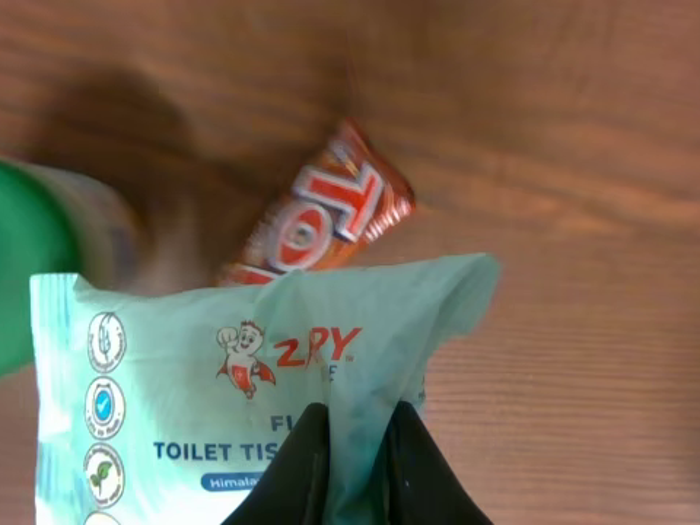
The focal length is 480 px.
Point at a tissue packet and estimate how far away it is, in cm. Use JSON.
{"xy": [181, 376], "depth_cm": 10.0}
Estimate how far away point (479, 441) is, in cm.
24.4
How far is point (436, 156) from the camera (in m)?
0.22
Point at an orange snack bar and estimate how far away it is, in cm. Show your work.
Location: (347, 201)
Edge pixels: (282, 199), (348, 259)
Span in pixels = √((348 − 282)² + (259 − 199)²) = 89 px
Physical span ≈ 3.8 cm
Depth = focal length × physical span / span in pixels = 480 × 3.8 / 89 = 20.5 cm
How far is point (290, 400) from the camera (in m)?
0.09
